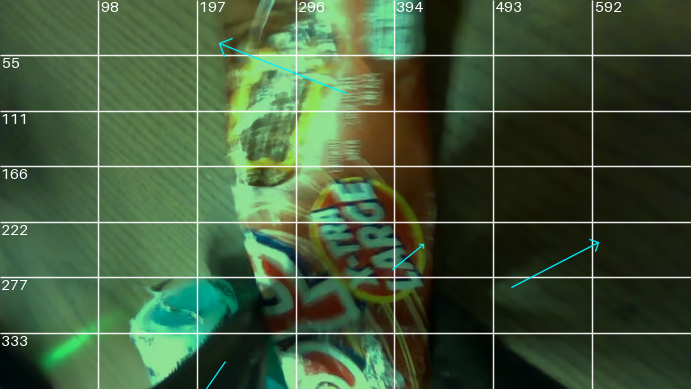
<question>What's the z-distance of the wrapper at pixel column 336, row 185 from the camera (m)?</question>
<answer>Roughly 0.071 m</answer>
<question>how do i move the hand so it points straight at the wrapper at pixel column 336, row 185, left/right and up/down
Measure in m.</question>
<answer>Left by 0.001 m and up by 0.043 m</answer>
